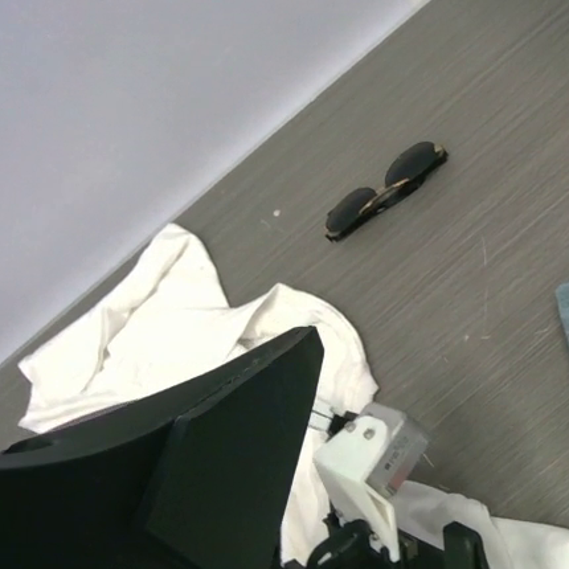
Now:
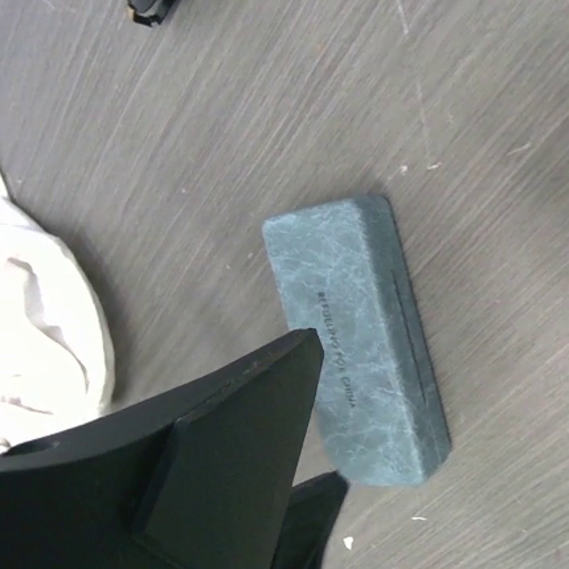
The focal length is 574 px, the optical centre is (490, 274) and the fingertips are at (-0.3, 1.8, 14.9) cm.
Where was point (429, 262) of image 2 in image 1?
[470, 397]
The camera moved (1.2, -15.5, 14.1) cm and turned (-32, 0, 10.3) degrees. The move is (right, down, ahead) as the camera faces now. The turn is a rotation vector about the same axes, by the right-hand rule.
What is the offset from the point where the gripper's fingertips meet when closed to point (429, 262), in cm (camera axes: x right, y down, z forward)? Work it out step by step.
Same point in image 1: (470, 397)
Lens distortion: small
With the camera's turn undone = (470, 397) rotated by (32, 0, -10.3) degrees = (462, 70)
Disparity in y = 70 - 262 = -192 px
Pixels from centre = 70 - 274 = -204 px
Depth = (focal length × move down - pixels from centre × move ahead) / disparity = (574 × (-15.5) - (-204) × 14.1) / (-192) = (-8897 - (-2876.4)) / (-192) = -6020.6 / (-192) = 31.4 cm
Right of the camera = (x - centre x) × depth / focal length = (429 - 490) × 31.4 / 574 = -3.3 cm
Down from the camera = (y - centre y) × depth / focal length = (262 - 274) × 31.4 / 574 = -0.7 cm
Offset = (right, down, depth) - fingertips = (-3.3, -0.7, 31.4) - (-0.3, 1.8, 14.9) = (-3.0, -2.5, 16.5) cm
Between the fingers? no
